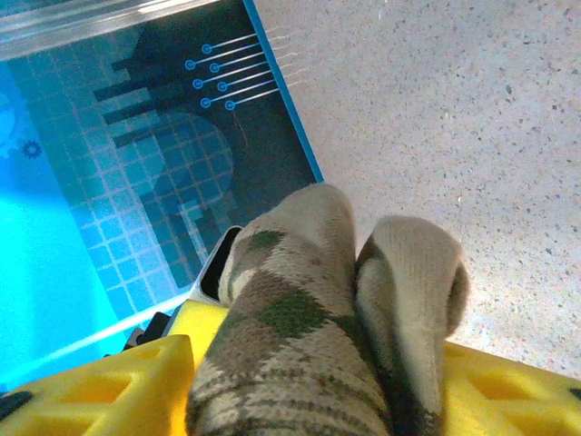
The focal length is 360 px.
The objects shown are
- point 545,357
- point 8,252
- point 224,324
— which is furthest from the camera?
point 8,252

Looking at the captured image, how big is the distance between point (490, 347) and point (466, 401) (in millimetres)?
319

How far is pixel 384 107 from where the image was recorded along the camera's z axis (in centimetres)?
34.0

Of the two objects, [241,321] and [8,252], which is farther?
[8,252]

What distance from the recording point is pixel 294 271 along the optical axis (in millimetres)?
85

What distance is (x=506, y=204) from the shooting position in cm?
24.4

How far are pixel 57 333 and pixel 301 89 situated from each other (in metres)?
0.556

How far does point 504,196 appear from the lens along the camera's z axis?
0.243m

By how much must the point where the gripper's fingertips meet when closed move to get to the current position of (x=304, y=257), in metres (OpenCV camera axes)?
(0.002, -0.026, -0.004)

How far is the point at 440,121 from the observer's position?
27.4 centimetres

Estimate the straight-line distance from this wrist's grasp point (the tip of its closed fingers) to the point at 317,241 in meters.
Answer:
0.030

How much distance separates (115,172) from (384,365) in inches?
25.04

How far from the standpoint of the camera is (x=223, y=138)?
647 millimetres

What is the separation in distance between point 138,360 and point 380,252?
0.061m

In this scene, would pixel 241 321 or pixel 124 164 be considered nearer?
pixel 241 321

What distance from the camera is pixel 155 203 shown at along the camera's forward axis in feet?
2.037

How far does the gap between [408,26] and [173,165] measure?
47.2 cm

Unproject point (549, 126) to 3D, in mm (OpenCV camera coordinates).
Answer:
(142, -52, 194)

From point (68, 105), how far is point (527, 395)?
721 mm

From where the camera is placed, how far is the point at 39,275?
0.578 metres

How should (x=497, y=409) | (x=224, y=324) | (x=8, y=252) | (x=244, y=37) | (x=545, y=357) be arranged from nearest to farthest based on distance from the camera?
1. (x=497, y=409)
2. (x=224, y=324)
3. (x=545, y=357)
4. (x=8, y=252)
5. (x=244, y=37)

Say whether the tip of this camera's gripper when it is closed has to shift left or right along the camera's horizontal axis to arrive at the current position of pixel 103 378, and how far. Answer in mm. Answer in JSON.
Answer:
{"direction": "left", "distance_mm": 40}

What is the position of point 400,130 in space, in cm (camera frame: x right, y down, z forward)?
(10.1, -8.5, 33.0)

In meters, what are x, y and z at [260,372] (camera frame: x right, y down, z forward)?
(-0.006, 0.027, 0.063)

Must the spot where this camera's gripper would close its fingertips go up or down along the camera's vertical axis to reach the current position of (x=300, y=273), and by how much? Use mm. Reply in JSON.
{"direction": "up", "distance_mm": 22}

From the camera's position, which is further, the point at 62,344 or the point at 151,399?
the point at 62,344

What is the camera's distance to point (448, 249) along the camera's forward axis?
0.278 feet
